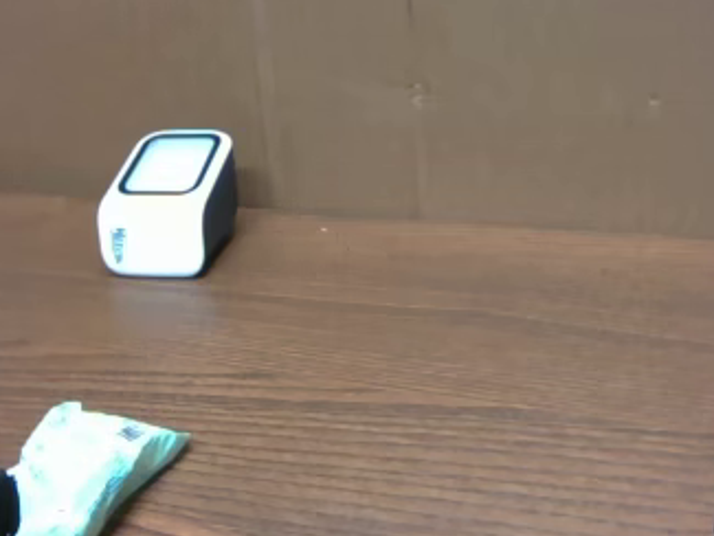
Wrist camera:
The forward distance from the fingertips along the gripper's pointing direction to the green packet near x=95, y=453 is 0.199 m.
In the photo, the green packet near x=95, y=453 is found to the left of the gripper.
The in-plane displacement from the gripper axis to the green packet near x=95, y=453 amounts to 0.140 m left and 0.168 m down.
